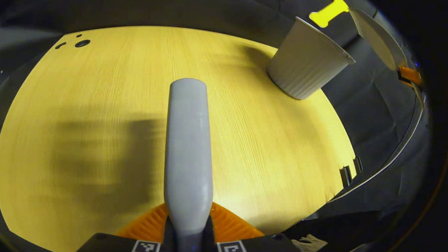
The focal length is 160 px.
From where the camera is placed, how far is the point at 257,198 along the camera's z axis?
0.25 metres

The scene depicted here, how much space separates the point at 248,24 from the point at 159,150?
64.7cm

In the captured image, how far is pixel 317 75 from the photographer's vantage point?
1.276 feet

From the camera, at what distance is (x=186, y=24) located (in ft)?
1.58

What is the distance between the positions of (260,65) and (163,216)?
56.6 cm

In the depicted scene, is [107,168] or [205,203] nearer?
[205,203]

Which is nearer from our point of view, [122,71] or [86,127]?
[86,127]

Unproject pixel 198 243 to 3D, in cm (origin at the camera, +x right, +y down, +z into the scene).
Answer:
(-1.2, 9.5, 8.4)

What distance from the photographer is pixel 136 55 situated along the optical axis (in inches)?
13.79

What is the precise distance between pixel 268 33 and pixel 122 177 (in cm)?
79.7

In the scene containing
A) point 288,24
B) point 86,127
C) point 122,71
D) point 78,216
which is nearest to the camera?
point 78,216

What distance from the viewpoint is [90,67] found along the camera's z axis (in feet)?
0.89

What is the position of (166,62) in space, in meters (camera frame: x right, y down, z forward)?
(-0.144, -0.191, 0.369)

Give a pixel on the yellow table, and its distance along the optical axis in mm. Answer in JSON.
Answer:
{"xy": [95, 111], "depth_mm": 226}

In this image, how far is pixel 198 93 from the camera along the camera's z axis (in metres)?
0.14

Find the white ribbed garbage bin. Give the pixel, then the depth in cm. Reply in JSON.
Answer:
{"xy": [304, 67], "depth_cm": 39.1}

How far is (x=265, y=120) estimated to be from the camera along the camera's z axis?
0.36 meters

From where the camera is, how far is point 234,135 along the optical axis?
0.30 m

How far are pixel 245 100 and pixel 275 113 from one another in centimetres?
8.9
